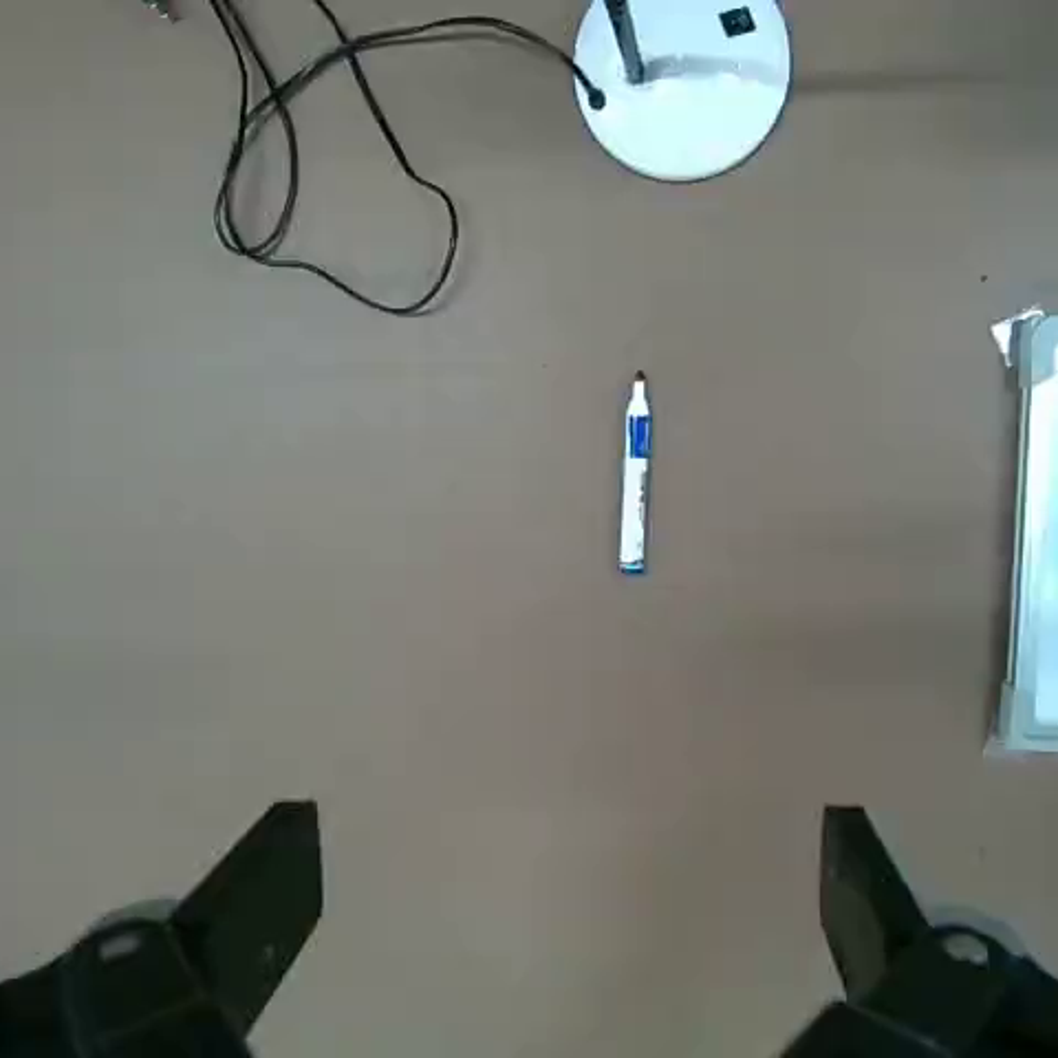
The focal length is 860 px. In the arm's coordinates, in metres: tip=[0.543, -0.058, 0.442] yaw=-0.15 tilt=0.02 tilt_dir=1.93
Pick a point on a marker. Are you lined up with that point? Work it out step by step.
Marker: pixel (640, 413)
Going straight down, the gripper lands at: (626, 548)
Gap right in the image ≈ 0.009 m
Gap up in the image ≈ 0.091 m
Image right, in the arm's axes = (cos(yaw), sin(yaw)) = (cos(-0.15), sin(-0.15)) = (0.989, -0.149)
Image up, in the arm's axes = (-sin(yaw), cos(yaw)) = (0.149, 0.989)
Move = gap right * image right + gap up * image up = 0.009 * (0.989, -0.149) + 0.091 * (0.149, 0.989) = (0.022, 0.089) m
New position = tip + move = (0.543, -0.058) + (0.022, 0.089) = (0.565, 0.031) m
Distance to move = sqrt(0.022^2 + 0.089^2) = 0.092 m
Lined up (within 0.02 m)? 0.092 >= 0.02, so no
